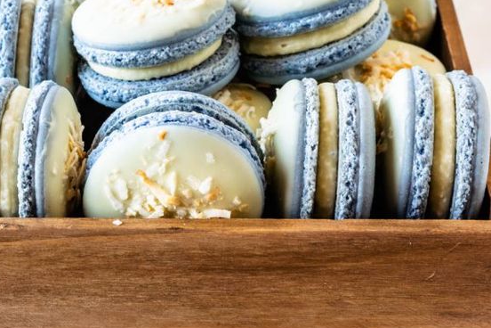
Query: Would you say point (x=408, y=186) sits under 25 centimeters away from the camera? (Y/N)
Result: N.
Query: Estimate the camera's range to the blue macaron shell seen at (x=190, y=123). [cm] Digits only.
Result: 54
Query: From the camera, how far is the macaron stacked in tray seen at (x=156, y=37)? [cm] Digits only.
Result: 56
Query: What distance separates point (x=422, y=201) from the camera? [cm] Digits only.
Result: 54
